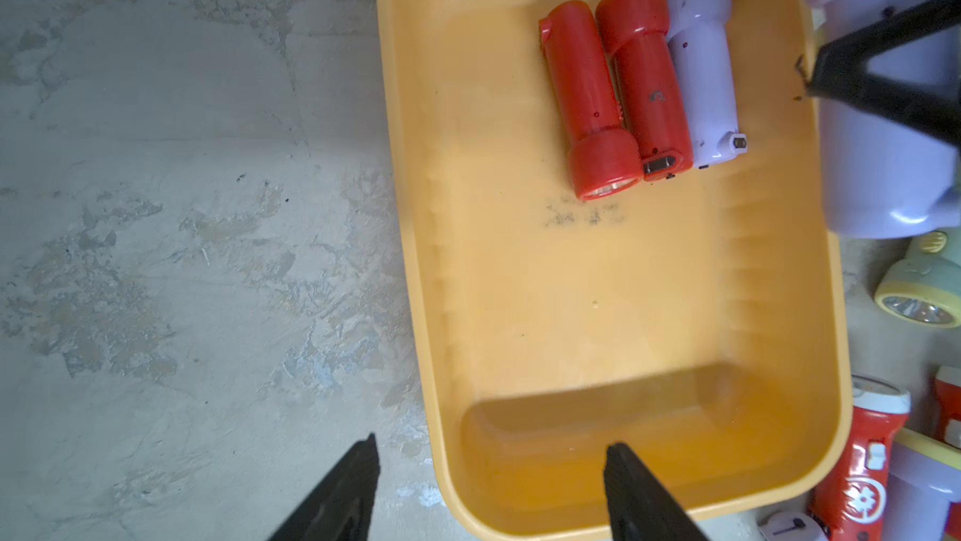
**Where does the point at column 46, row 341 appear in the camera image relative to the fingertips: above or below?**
Above.

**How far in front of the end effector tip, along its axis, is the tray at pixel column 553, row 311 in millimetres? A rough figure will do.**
159 millimeters.

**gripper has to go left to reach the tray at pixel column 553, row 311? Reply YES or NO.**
NO.

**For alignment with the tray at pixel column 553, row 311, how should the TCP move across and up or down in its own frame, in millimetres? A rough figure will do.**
Right by 42 millimeters, down by 62 millimeters.

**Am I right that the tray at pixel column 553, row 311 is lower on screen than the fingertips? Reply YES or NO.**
NO.

